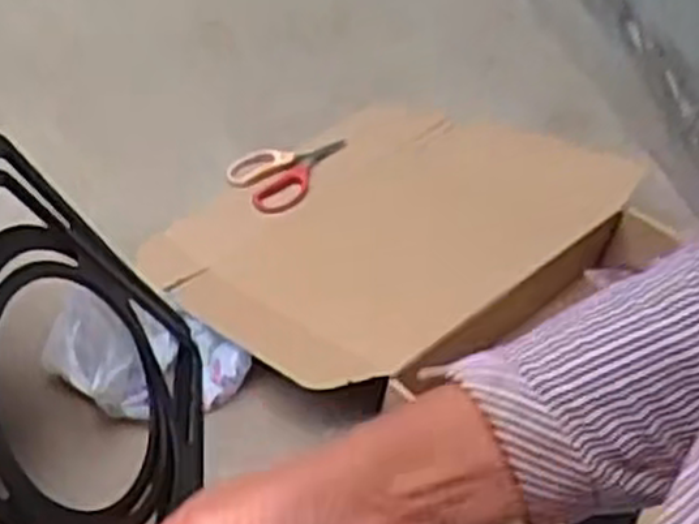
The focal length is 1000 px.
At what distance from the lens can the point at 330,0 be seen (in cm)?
139.3

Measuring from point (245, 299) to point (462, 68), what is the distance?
17.62 inches

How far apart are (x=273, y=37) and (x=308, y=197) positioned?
0.325 meters

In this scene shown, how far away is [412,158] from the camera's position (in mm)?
1183

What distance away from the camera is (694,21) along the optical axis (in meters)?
1.108

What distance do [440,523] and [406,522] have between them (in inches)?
0.61

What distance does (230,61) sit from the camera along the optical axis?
134.5 cm

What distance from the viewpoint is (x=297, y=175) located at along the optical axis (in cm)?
115.7

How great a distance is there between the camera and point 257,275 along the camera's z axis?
3.507 feet

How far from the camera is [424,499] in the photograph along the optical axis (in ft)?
1.498

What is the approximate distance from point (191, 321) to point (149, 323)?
0.052 metres

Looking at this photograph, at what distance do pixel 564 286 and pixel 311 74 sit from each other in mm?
490

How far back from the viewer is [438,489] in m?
0.459

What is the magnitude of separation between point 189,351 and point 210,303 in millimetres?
65

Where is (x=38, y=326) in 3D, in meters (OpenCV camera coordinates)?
(-0.315, 0.063, 0.990)

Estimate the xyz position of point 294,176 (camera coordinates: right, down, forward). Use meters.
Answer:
(-0.066, -0.094, 1.155)

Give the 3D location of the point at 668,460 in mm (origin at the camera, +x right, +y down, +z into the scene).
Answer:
(129, 87, 478)

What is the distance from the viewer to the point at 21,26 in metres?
1.254
